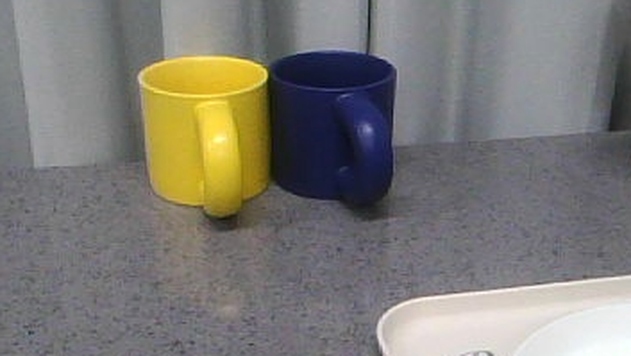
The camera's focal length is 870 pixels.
Input: need width of the yellow mug at 204,102
(Unit: metres)
Output: 0.084 m
Input: how far between the blue mug at 331,97 and the yellow mug at 204,102
(Unit: metres)
Output: 0.082 m
Input: Report the depth value at the blue mug at 331,97. (Unit: metres)
Output: 0.571 m
